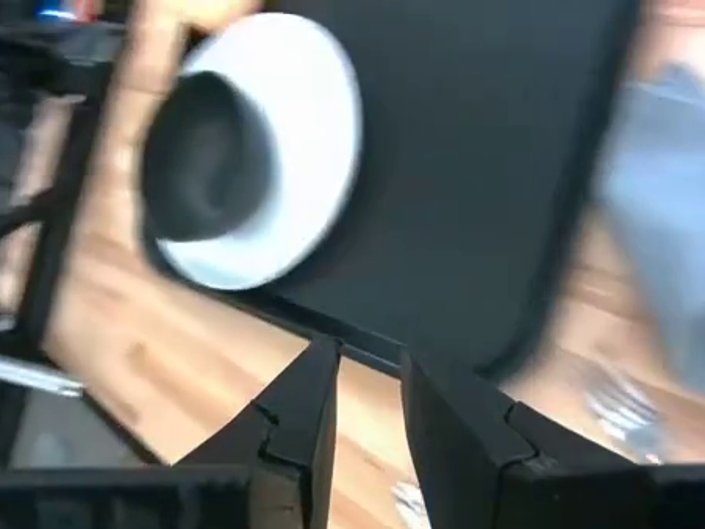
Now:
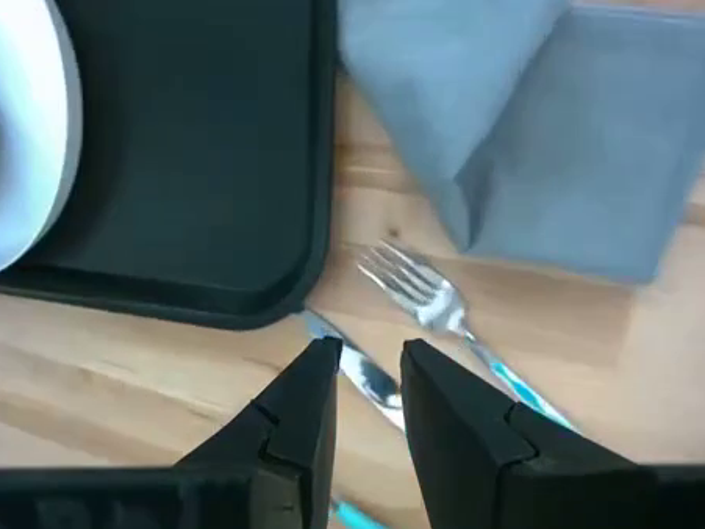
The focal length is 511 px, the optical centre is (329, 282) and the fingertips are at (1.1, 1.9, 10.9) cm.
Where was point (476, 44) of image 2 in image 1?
out of view
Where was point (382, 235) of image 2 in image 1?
[597, 350]
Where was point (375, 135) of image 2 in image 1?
[612, 265]
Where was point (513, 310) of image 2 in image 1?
out of view
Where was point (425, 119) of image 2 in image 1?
[676, 262]
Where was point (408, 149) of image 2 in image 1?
[652, 283]
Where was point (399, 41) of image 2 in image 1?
[665, 195]
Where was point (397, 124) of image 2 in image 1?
[644, 259]
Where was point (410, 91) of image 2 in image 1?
[664, 237]
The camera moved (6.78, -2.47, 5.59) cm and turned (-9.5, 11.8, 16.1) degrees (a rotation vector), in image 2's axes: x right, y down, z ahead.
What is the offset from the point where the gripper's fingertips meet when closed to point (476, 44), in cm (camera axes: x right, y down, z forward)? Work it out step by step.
Same point in image 1: out of view, so can't triangulate
Depth by eye ≈ 23.1 cm
Right of the camera ≈ 6.7 cm
Down from the camera ≈ -10.9 cm
From the fingertips = (right, down, depth) - fingertips = (6.7, -10.9, 23.1) - (1.1, 1.9, 10.9) = (5.6, -12.8, 12.2) cm
Between the fingers? no
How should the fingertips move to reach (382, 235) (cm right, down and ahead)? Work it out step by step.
Same point in image 1: (597, 350)
Lens distortion: small
Without the rotation = (597, 350) rotated by (9.5, -11.8, -16.1) degrees = (472, 207)
Disparity in x = 472 - 382 = 90 px
Pixels from centre = 472 - 329 = 143 px
Depth = (focal length · move right - pixels from centre · move ahead) / disparity = (511 · 6.78 - 143 · 5.59) / 90 = (3464.58 - 799.37) / 90 = 2665.21 / 90 = 29.6 cm
Right of the camera = (x - centre x) · depth / focal length = (382 - 329) · 29.6 / 511 = 3.1 cm
Down from the camera = (y - centre y) · depth / focal length = (235 - 282) · 29.6 / 511 = -2.7 cm
From the fingertips = (right, down, depth) - fingertips = (3.1, -2.7, 29.6) - (1.1, 1.9, 10.9) = (2.0, -4.6, 18.7) cm
Between the fingers? no
